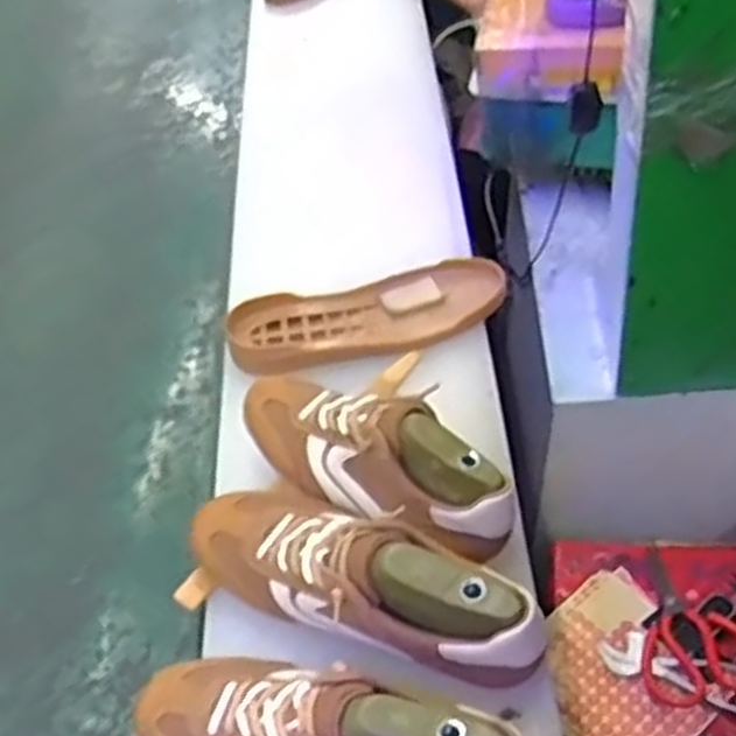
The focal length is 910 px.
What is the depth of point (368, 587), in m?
0.587
